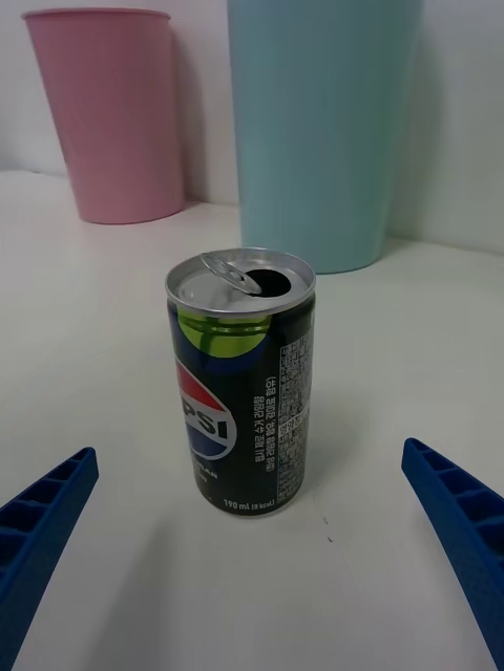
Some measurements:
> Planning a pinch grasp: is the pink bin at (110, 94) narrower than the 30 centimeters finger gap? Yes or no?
yes
